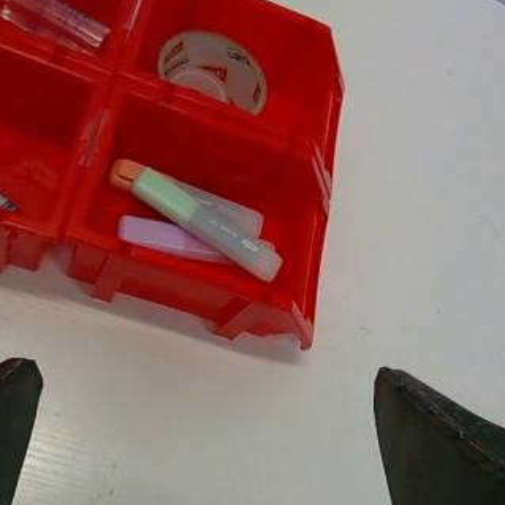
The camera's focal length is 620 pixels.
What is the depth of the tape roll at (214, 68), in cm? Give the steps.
Real span: about 8.2 cm
Edge pixels: (164, 44), (267, 86)
Span in the image = sqrt((267 - 164)^2 + (86 - 44)^2) = 111 px
Distance = focal length * real span / span in the image = 620 * 8.2 / 111 = 45.8 cm
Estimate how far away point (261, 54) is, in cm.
49.3
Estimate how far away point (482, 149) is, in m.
0.604
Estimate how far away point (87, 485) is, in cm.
37.9
